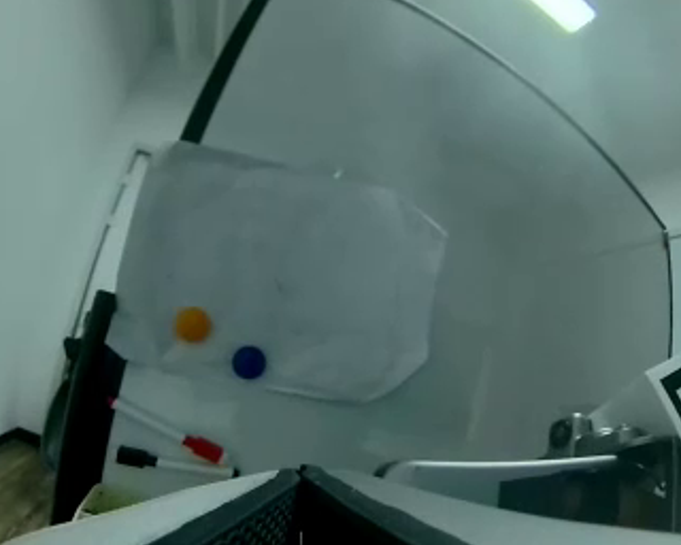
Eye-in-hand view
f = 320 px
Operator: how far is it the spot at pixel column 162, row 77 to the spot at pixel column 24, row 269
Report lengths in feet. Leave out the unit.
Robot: 5.7
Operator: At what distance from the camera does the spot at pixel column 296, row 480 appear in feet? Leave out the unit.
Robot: 0.3
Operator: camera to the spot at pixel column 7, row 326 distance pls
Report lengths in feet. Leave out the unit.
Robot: 3.6
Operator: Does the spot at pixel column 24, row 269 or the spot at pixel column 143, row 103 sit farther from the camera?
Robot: spot at pixel column 143, row 103
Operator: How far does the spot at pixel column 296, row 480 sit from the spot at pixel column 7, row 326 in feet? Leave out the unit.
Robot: 6.4
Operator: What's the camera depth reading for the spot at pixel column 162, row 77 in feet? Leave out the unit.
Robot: 6.8
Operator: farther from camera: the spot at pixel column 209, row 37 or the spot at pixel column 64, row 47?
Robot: spot at pixel column 209, row 37
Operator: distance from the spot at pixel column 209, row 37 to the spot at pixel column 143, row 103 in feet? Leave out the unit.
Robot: 2.4
